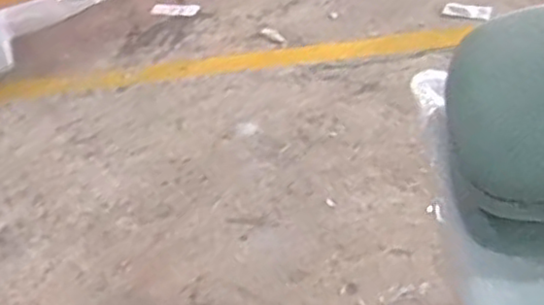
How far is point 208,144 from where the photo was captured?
8.725 feet

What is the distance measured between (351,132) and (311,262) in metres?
0.604

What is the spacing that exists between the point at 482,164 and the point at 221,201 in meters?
1.544

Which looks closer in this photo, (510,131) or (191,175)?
(510,131)

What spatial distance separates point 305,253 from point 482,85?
4.076 feet

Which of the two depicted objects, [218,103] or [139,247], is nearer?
[139,247]

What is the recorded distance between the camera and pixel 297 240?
2.268 m

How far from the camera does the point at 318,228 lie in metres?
2.293

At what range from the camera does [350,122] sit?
2.636 meters

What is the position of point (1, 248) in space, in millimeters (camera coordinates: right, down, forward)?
(-906, 321, 2453)

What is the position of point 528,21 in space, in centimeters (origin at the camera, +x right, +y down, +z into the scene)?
(46.2, -23.5, 122.1)

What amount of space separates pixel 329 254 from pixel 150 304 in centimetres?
57.1

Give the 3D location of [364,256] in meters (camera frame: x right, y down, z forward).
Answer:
(0.291, 0.326, 2.181)

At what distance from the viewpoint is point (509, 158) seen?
0.975 meters

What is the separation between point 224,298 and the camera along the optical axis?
2157 millimetres

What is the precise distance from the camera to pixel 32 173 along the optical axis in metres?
2.695

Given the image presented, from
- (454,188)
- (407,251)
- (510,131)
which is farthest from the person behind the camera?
(407,251)

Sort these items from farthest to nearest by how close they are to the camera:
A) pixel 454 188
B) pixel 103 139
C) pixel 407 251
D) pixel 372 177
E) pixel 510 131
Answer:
pixel 103 139
pixel 372 177
pixel 407 251
pixel 454 188
pixel 510 131

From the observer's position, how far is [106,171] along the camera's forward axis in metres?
2.644

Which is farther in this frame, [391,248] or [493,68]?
[391,248]

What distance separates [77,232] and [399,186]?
3.569 ft

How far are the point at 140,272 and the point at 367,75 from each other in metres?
1.218

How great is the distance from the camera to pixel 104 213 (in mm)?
2471
